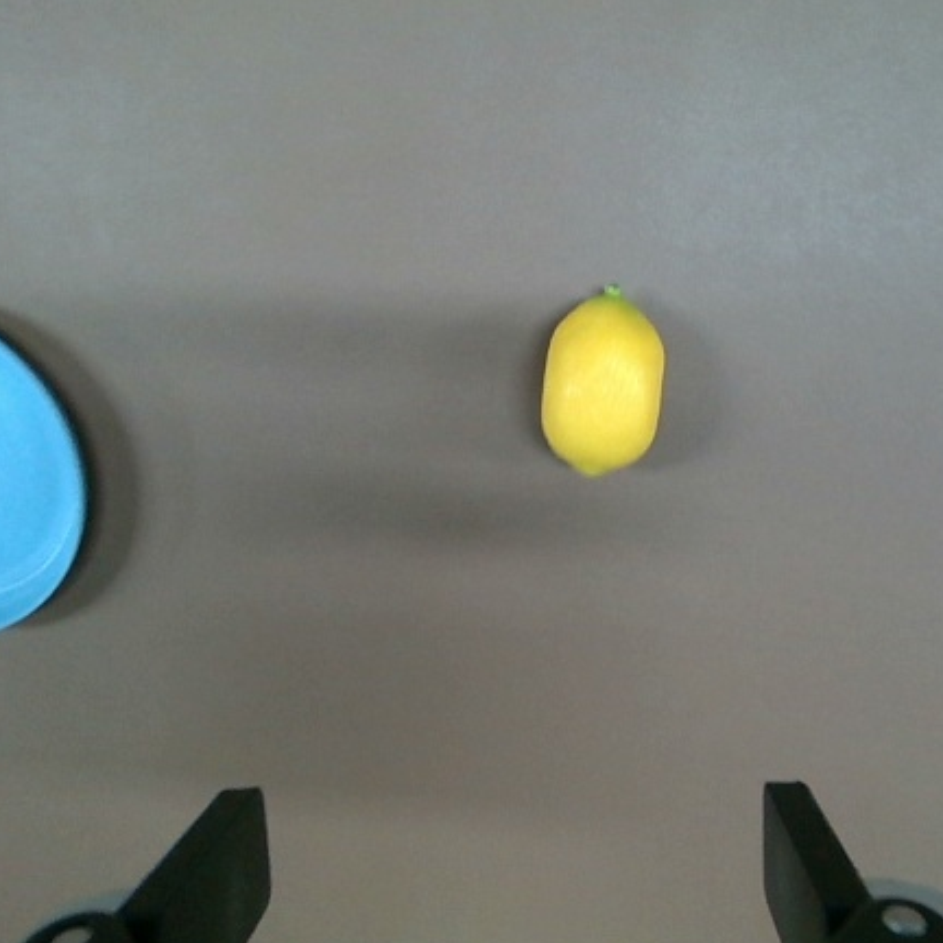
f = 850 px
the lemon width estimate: 6 cm.
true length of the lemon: 9 cm.
